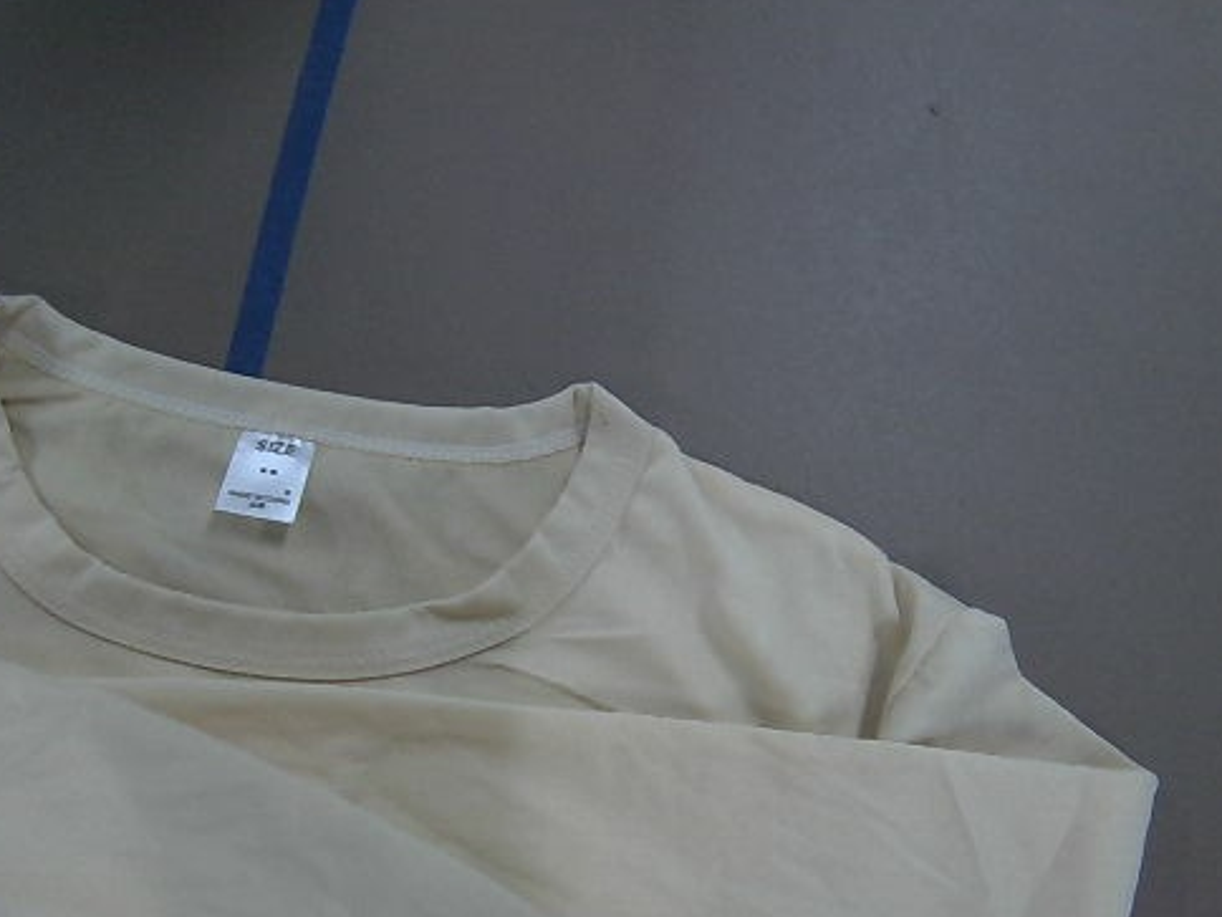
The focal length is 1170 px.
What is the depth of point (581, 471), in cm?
32.9
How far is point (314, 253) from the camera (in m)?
0.34
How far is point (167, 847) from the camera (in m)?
0.26
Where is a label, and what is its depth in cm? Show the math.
Location: (266, 471)
Edges: (253, 517), (278, 432)
Apparent size = √((278 − 253)² + (517 − 432)²) = 89 px
Physical size ≈ 2.5 cm
Depth = focal length × physical size / apparent size = 1170 × 2.5 / 89 = 32.9 cm
